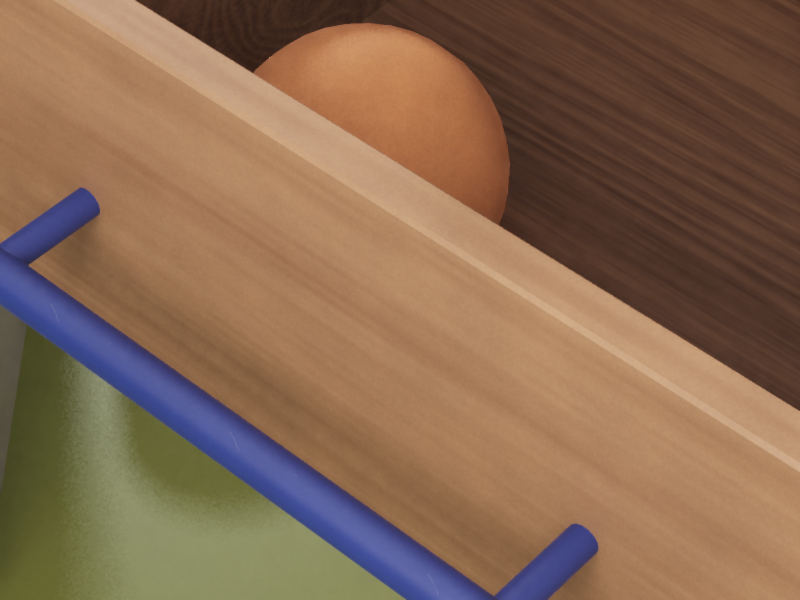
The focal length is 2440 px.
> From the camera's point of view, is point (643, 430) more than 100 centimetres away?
no
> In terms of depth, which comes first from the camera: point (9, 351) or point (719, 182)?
point (719, 182)
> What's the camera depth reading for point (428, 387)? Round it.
52 centimetres
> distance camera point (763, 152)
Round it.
67 centimetres
